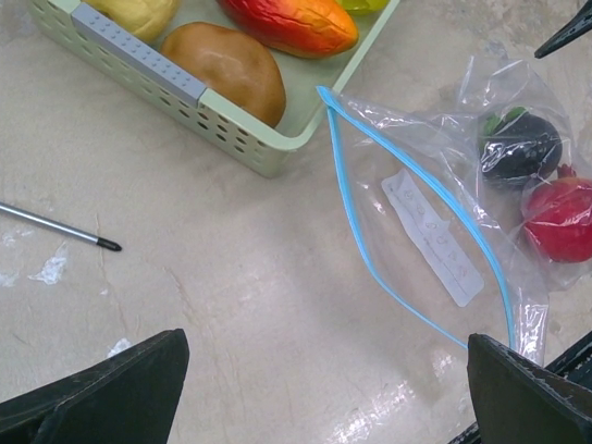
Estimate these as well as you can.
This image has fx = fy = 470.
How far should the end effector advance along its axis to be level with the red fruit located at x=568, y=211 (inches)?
~7.9 inches.

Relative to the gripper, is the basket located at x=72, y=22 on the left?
Yep.

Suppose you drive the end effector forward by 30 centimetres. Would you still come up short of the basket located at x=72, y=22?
Nope.

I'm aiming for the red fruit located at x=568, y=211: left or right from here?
Right.

